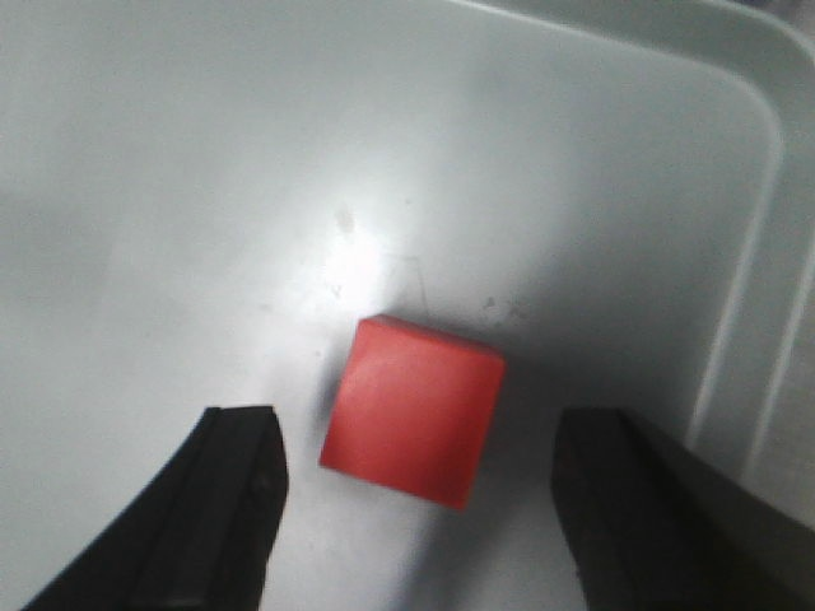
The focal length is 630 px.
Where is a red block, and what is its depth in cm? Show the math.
Pixel: (411, 416)
Edges: (340, 388), (486, 431)
Span in pixels = sqrt((486 - 340)**2 + (431 - 388)**2) = 152 px
True span ~ 3.4 cm
Distance from the camera = focal length * true span / span in pixels = 630 * 3.4 / 152 = 14.1 cm
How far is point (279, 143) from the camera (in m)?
0.185
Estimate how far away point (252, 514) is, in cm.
10.4
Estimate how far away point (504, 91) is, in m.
0.178
